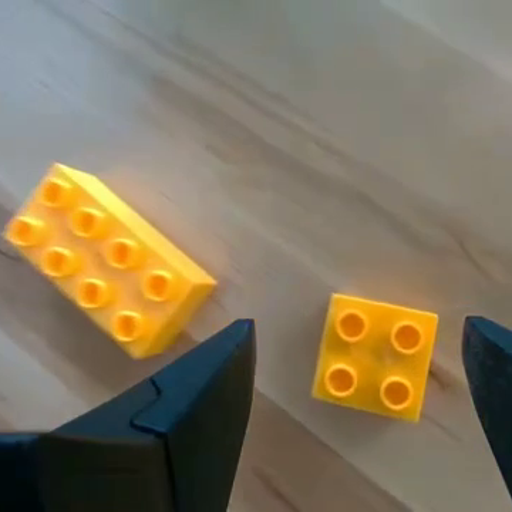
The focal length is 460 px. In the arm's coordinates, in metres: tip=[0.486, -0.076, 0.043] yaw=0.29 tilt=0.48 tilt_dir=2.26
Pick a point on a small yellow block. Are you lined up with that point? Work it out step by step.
Small yellow block: pixel (101, 253)
Going straight down, the gripper lands at: (373, 328)
Gap right in the picture: about -0.086 m
Gap up in the picture: about 0.023 m
Picture right, in the arm's axes = (cos(yaw), sin(yaw)) = (cos(0.29), sin(0.29)) = (0.958, 0.286)
Picture up, in the arm's axes = (-sin(yaw), cos(yaw)) = (-0.286, 0.958)
Move = gap right * picture right + gap up * picture up = -0.086 * (0.958, 0.286) + 0.023 * (-0.286, 0.958) = (-0.089, -0.003) m
New position = tip + move = (0.486, -0.076) + (-0.089, -0.003) = (0.397, -0.079) m
Length of the move = sqrt((-0.089)^2 + (-0.003)^2) = 0.089 m
Lined up (within 0.02 m)? 0.089 >= 0.02, so no
